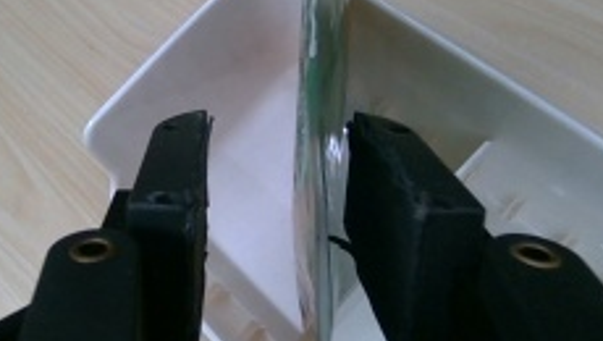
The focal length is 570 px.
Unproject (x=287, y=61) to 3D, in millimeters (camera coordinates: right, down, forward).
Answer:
(-8, -59, 307)

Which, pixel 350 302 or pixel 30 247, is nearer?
pixel 350 302

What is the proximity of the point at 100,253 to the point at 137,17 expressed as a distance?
0.313 metres

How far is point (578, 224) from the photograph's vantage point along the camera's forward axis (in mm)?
252

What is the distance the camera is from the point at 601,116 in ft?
0.979

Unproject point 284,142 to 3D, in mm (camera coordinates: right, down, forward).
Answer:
(-10, -15, 311)

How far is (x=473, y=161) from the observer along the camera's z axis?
9.84 inches

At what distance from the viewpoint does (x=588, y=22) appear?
31.2 cm

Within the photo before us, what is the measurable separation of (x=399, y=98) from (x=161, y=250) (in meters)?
0.215

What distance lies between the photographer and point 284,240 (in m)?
0.296

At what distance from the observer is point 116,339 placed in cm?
5.6

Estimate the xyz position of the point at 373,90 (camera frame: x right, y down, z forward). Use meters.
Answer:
(0.035, -0.040, 0.287)

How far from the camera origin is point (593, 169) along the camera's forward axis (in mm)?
214

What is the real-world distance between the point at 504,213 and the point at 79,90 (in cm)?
24.8

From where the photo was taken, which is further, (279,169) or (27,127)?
(27,127)

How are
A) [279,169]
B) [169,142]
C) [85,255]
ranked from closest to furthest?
[85,255]
[169,142]
[279,169]

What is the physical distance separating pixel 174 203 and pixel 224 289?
9.00 inches

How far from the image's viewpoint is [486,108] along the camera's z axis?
23.1 cm

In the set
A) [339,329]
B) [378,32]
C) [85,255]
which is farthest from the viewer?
[339,329]

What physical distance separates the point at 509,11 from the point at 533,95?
13.1cm

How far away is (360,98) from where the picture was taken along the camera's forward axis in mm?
300

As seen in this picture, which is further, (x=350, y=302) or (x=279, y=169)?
(x=279, y=169)
